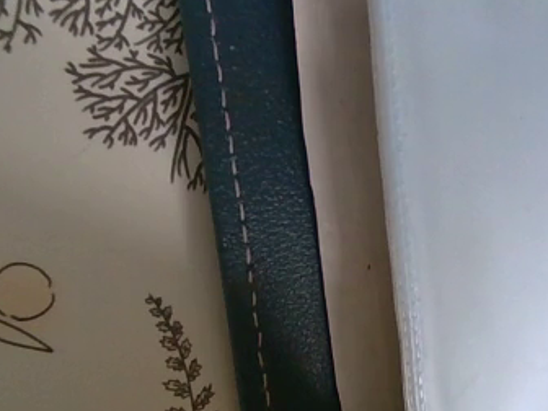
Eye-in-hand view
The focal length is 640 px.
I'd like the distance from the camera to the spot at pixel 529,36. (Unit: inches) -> approx. 3.7in
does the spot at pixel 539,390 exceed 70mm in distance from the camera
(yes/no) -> yes
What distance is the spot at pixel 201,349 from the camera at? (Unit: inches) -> approx. 3.5in
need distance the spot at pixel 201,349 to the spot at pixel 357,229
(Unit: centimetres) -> approx. 2.8cm
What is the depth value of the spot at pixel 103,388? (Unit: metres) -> approx. 0.084m
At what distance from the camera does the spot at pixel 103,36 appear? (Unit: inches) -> approx. 3.3in
